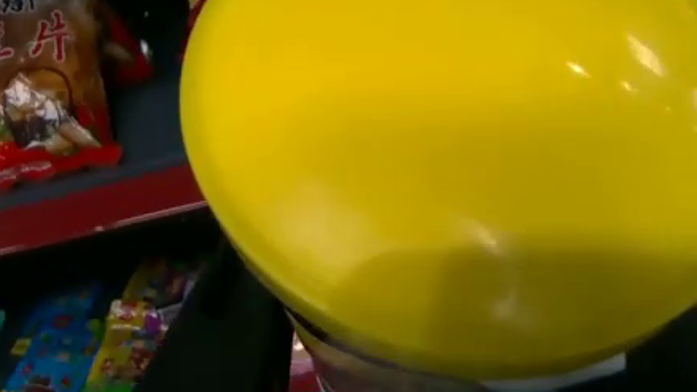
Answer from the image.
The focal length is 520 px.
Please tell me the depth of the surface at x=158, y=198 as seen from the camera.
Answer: From the lens, the surface at x=158, y=198 is about 43.0 cm away.
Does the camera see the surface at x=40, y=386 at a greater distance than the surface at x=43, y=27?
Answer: yes
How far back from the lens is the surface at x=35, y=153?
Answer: From the lens, the surface at x=35, y=153 is about 44.6 cm away.
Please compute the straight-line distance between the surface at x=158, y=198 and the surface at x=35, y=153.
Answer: The actual distance between the surface at x=158, y=198 and the surface at x=35, y=153 is close to 11.6 cm.
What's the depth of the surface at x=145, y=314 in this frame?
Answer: The surface at x=145, y=314 sits 81.1 cm from the camera.
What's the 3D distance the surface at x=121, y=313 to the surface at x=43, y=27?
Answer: As the crow flies, the surface at x=121, y=313 to the surface at x=43, y=27 is 48.8 cm.
